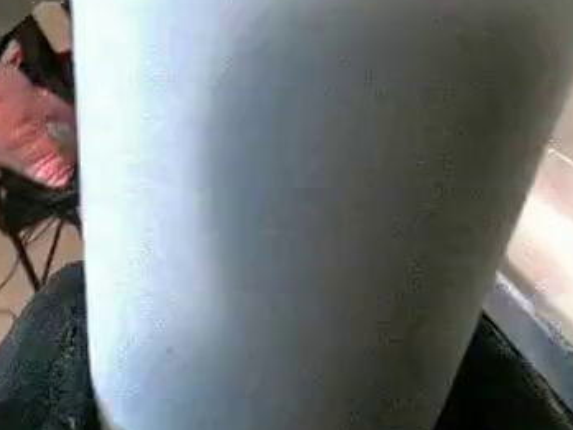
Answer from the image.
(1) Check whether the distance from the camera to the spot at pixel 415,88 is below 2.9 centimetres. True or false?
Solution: False.
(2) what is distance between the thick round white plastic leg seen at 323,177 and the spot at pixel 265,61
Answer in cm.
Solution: 1 centimetre.
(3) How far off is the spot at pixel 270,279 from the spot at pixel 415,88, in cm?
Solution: 2 centimetres.
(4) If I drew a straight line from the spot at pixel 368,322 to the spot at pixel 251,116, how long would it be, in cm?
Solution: 2 centimetres.
